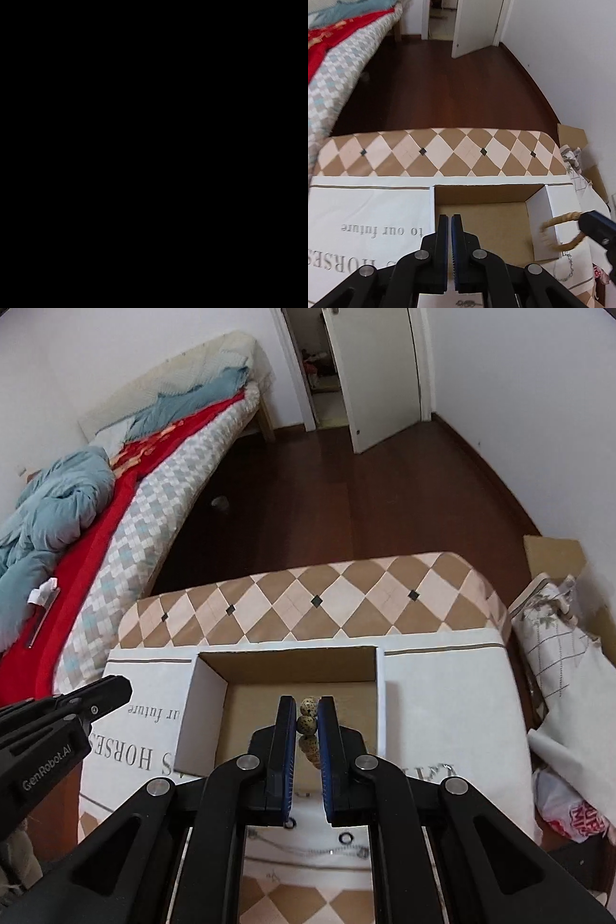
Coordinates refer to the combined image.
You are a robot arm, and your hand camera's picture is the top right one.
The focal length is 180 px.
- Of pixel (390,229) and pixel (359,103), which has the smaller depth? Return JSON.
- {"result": "pixel (390,229)"}
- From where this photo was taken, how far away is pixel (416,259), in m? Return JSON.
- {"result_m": 0.068}
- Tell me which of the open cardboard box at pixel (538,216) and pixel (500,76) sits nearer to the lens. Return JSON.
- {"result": "open cardboard box at pixel (538,216)"}
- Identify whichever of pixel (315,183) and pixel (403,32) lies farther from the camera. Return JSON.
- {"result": "pixel (403,32)"}
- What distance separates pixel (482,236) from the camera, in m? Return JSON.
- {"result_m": 0.265}
